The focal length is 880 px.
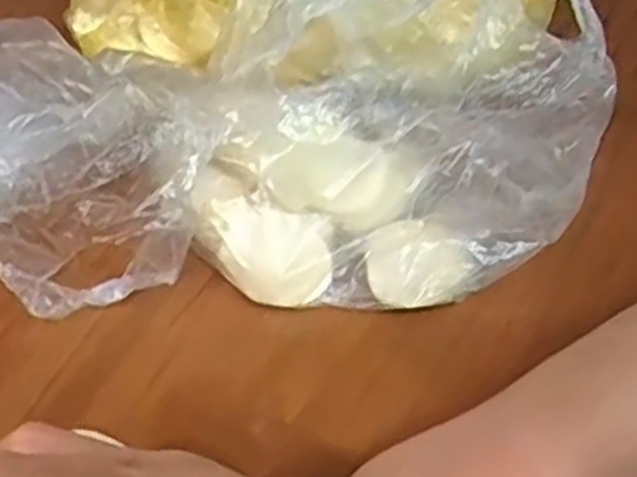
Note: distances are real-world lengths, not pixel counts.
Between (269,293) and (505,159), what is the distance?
125mm

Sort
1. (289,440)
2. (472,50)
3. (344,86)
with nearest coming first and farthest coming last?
(289,440)
(344,86)
(472,50)

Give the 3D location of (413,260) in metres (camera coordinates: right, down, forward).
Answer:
(0.041, 0.010, 0.378)

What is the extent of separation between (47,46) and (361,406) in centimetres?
21.7

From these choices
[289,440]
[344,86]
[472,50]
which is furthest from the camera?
[472,50]

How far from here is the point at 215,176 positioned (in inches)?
15.53

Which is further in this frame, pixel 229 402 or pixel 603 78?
pixel 603 78

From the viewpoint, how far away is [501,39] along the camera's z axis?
0.434 m

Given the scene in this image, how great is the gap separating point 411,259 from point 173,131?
114 millimetres

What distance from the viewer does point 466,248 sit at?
376 mm

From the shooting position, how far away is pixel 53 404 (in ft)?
1.251

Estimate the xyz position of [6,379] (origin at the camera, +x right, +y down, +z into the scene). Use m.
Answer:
(-0.133, 0.061, 0.390)

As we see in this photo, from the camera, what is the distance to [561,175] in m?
0.414

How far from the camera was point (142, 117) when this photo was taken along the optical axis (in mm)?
368

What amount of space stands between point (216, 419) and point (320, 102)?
0.466 feet

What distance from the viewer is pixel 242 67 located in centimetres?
39.8

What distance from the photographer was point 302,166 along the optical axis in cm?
41.7

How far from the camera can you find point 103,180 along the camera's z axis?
1.227ft

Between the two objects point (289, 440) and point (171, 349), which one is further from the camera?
point (171, 349)

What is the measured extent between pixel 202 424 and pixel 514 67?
0.226 metres

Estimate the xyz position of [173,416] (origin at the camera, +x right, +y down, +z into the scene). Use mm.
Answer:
(-60, 74, 368)

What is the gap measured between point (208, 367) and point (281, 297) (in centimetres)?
4.4
